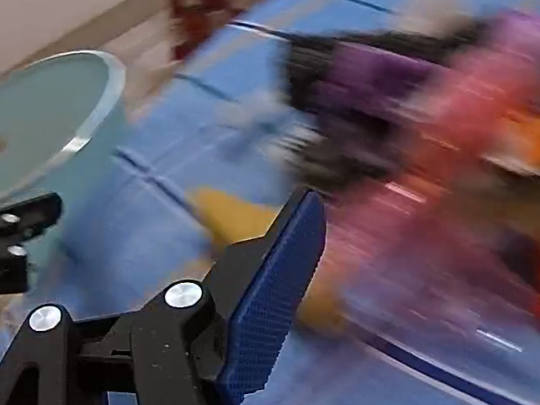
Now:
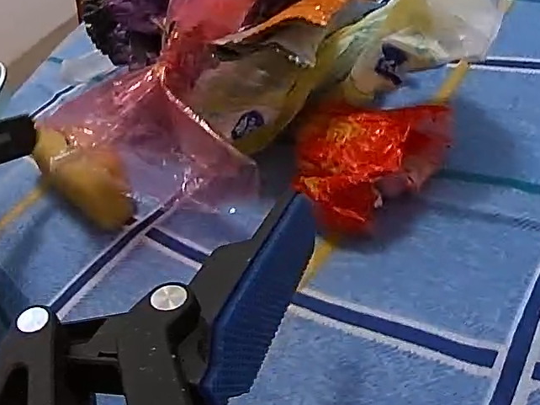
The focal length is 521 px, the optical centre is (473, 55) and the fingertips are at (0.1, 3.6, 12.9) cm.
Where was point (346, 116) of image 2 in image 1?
out of view
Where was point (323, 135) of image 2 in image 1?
out of view
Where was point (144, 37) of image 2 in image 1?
[368, 119]
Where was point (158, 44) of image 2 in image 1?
[387, 131]
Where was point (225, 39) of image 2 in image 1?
[506, 160]
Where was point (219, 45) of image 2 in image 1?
[500, 167]
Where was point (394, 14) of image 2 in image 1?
out of view
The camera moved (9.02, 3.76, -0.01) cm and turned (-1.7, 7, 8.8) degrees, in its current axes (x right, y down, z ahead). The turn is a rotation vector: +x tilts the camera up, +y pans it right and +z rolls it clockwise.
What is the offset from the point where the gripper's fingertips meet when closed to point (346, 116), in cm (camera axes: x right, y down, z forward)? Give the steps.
Match in image 1: out of view, so can't triangulate
Depth ~ 19.7 cm
Right of the camera = (x - centre x) * depth / focal length = (346 - 473) * 19.7 / 521 = -4.8 cm
Down from the camera = (y - centre y) * depth / focal length = (116 - 55) * 19.7 / 521 = 2.3 cm
Offset = (right, down, depth) - fingertips = (-4.8, 2.3, 19.7) - (0.1, 3.6, 12.9) = (-4.9, -1.3, 6.8) cm
Between the fingers? no
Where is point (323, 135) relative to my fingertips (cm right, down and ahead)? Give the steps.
Match in image 1: out of view, so can't triangulate
Depth ~ 19.3 cm
Right of the camera ~ -5.8 cm
Down from the camera ~ 3.0 cm
Offset = (right, down, depth) - fingertips = (-5.8, 3.0, 19.3) - (0.1, 3.6, 12.9) = (-5.9, -0.6, 6.4) cm
Between the fingers? no
